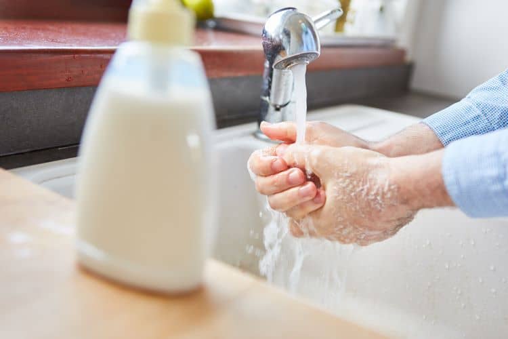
**Question:** 4 inches: is the chrome faucet @ x=286, y=53 wider than that?
**Answer:** no

